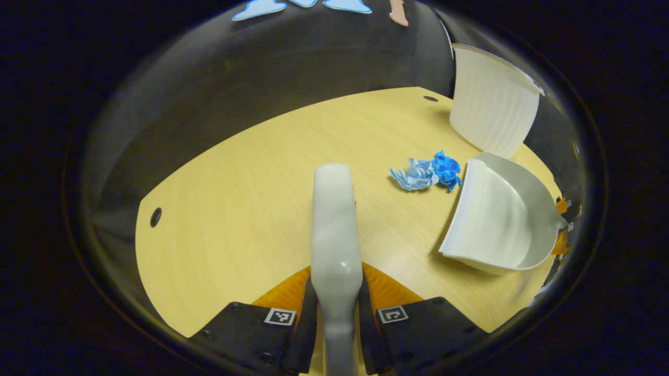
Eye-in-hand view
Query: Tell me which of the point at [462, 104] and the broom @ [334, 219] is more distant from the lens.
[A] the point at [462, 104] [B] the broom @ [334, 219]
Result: [A]
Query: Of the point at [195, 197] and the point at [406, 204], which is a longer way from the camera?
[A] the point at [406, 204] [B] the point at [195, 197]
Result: [B]
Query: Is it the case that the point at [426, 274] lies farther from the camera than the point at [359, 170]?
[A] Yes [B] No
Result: [B]
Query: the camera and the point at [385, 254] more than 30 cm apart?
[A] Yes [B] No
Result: [B]
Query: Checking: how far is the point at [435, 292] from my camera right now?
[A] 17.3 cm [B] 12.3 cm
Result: [B]
